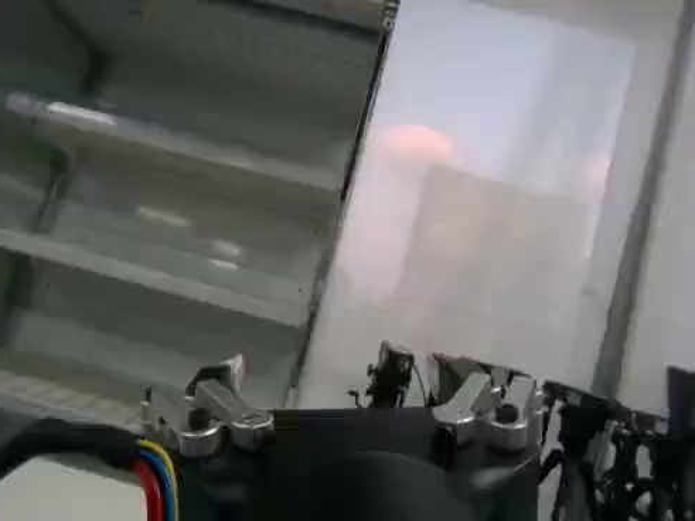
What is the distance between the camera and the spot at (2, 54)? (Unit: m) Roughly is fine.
1.1 metres
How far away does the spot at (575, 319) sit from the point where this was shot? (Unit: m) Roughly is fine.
1.8 metres
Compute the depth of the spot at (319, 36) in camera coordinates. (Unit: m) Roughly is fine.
1.2 metres
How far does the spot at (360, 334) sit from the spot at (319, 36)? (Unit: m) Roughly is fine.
1.0 metres
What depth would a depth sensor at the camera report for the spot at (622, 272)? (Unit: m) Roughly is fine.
1.8 metres
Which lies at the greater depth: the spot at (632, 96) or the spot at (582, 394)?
The spot at (632, 96)
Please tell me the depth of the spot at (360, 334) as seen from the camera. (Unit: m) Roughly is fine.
1.7 metres
